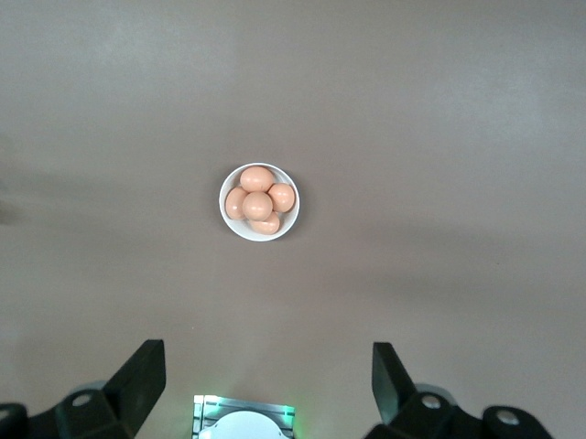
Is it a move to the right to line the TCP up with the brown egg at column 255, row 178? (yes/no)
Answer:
No.
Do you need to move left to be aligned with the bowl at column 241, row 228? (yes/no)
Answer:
Yes.
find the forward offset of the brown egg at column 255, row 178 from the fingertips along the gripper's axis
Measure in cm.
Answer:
36.7 centimeters.
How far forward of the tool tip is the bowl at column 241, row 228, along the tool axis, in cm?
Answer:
38.9 centimeters.
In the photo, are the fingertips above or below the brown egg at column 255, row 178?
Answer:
Below.
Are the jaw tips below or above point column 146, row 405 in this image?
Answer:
Above.
